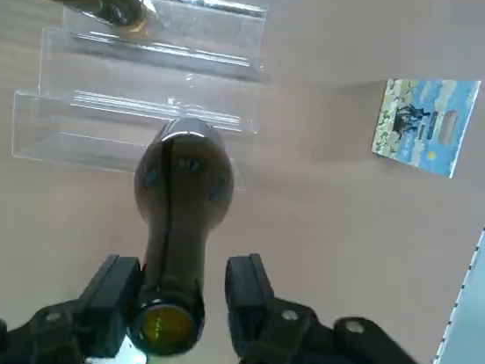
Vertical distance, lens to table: 21.5 inches
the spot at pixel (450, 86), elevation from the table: 4.7 inches
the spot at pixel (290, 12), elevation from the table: 0.0 inches
